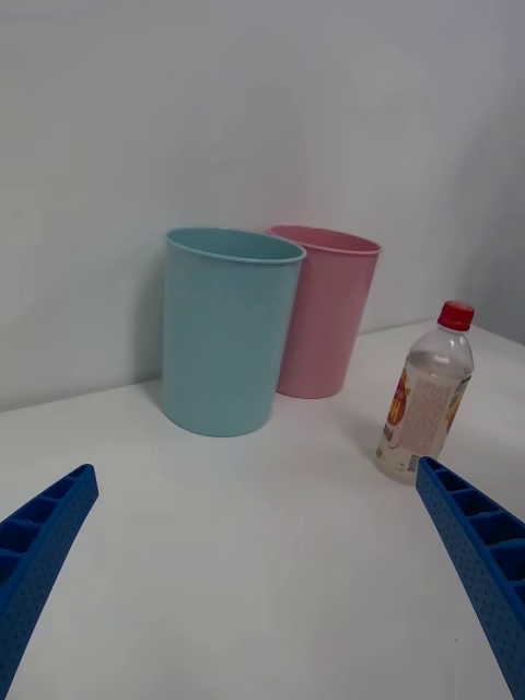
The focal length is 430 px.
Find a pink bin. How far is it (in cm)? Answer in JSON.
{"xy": [336, 278], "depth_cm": 52.5}
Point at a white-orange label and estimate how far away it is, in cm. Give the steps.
Location: (421, 411)
Edges: (391, 408), (449, 429)
Span in pixels = √((449 - 391)² + (429 - 408)²) = 62 px
Real span ≈ 5.8 cm
Depth = focal length · real span / span in pixels = 430 · 5.8 / 62 = 40.2 cm
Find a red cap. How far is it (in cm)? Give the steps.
Location: (451, 314)
Edges: (451, 328), (461, 302)
Span in pixels = √((461 - 451)² + (328 - 302)²) = 28 px
Real span ≈ 2.7 cm
Depth = focal length · real span / span in pixels = 430 · 2.7 / 28 = 41.5 cm
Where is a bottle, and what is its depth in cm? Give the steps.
Location: (434, 377)
Edges: (394, 478), (463, 304)
Span in pixels = √((463 - 394)² + (478 - 304)²) = 187 px
Real span ≈ 19.2 cm
Depth = focal length · real span / span in pixels = 430 · 19.2 / 187 = 44.1 cm
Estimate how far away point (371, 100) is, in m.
0.647
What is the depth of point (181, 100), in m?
0.480
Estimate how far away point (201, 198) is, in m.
0.537
